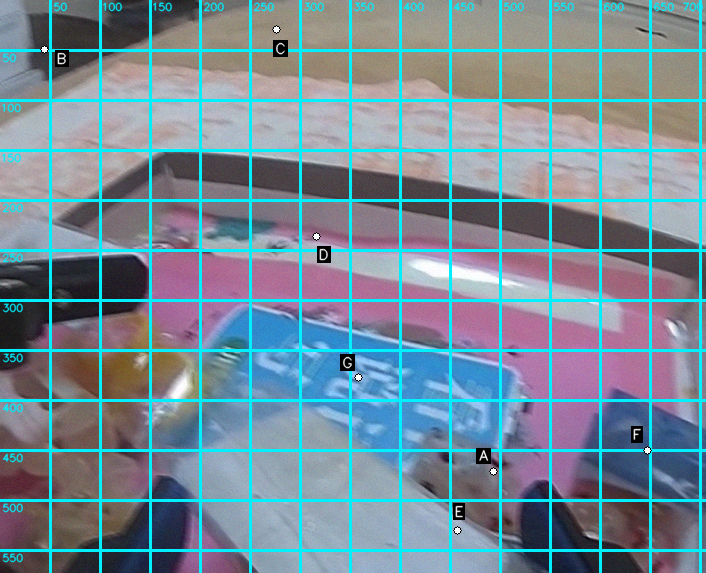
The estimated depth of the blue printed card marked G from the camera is 20 centimetres.
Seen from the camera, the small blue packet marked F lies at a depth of 14 centimetres.
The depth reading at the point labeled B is 137 centimetres.
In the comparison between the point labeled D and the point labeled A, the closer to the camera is the point labeled A.
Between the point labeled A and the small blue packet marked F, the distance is 5 centimetres.
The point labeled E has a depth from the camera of 10 centimetres.
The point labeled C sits 97 centimetres from the camera.
